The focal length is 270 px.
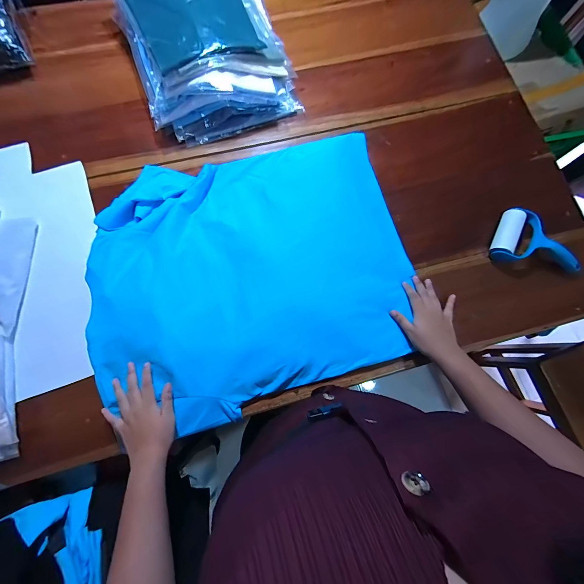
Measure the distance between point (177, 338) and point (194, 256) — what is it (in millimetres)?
163

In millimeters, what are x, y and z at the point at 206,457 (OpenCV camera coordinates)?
(-347, 673, 1090)

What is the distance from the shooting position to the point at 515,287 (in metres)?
0.61

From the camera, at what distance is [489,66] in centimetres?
70.7

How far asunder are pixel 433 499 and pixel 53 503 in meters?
0.66

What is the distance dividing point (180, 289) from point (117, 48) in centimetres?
67.0

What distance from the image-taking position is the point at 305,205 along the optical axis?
0.59 metres

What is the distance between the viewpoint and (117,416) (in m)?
0.47

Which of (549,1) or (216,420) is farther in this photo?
(549,1)

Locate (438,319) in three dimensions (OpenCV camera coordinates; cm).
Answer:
(28.0, 5.2, 51.3)

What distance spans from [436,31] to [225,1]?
1.793 feet

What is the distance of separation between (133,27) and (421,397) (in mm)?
1436

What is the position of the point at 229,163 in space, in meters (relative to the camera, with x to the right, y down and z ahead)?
(-0.142, -0.289, 0.605)

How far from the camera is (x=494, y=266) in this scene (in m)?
0.59

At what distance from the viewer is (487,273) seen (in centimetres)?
59.0

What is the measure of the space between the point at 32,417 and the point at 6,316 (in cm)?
19.9

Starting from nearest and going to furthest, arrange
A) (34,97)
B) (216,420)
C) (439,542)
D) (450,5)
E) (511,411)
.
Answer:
(439,542) < (511,411) < (216,420) < (34,97) < (450,5)

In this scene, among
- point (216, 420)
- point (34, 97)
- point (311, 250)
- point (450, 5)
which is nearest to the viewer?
point (216, 420)

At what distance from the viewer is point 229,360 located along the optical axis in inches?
20.16

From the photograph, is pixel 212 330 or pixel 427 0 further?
pixel 427 0

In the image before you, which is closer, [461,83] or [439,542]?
[439,542]

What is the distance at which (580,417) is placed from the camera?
0.81 metres

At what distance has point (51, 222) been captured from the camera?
1.867 ft
